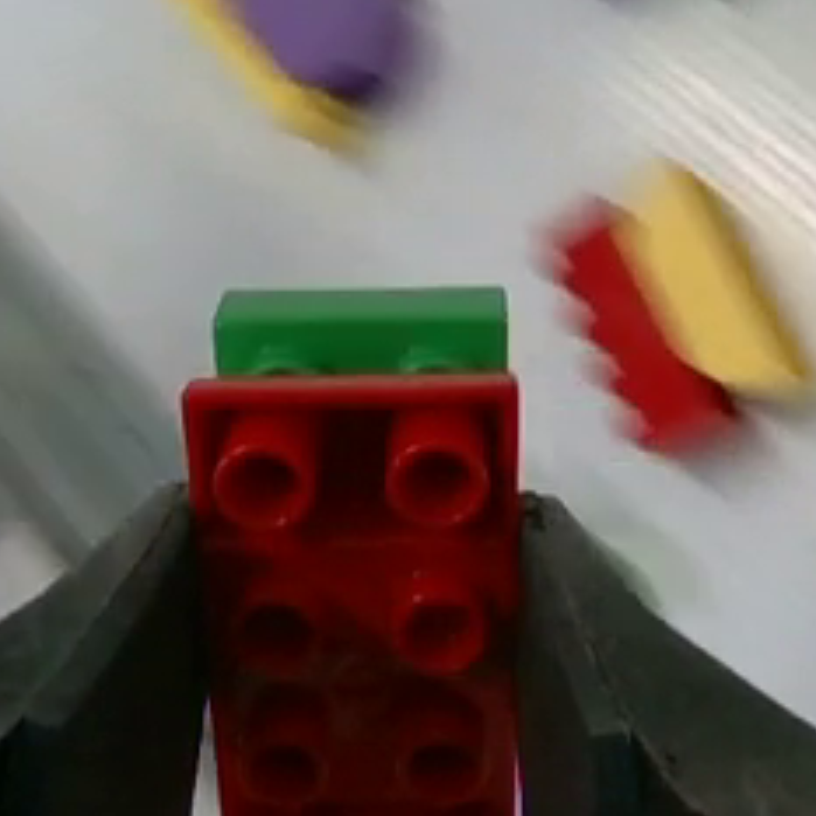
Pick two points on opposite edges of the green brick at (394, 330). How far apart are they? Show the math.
Real span ≈ 3.0 cm
Edge pixels: (215, 330), (506, 330)
Apparent span = 506 - 215 = 291 px
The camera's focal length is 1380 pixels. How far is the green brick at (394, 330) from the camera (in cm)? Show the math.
Depth = focal length · real span / apparent span = 1380 · 3.0 / 291 = 14.2 cm
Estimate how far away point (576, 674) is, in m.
0.09
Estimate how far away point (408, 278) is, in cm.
40.7
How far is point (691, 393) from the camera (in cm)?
32.6
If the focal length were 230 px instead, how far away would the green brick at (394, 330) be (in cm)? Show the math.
Depth = focal length · real span / apparent span = 230 · 3.0 / 291 = 2.4 cm
